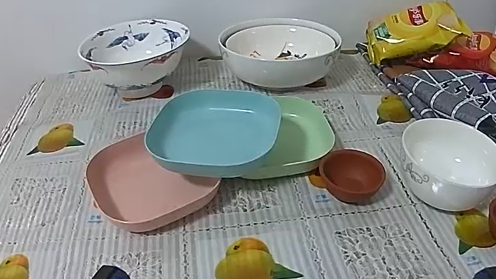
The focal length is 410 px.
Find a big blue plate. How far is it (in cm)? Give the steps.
Pixel: (208, 132)
Endpoints: (147, 131), (277, 135)
Size in pixels = √((277 − 147)² + (135 − 131)²) = 130 px
True size ≈ 14.6 cm
Distance = focal length × true size ÷ size in pixels = 410 × 14.6 ÷ 130 = 46.0 cm
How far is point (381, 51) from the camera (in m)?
0.671
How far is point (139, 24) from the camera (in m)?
0.639
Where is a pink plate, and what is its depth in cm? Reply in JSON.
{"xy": [138, 195], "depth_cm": 42.0}
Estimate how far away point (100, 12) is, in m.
0.622
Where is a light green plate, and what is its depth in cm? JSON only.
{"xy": [306, 138], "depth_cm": 52.2}
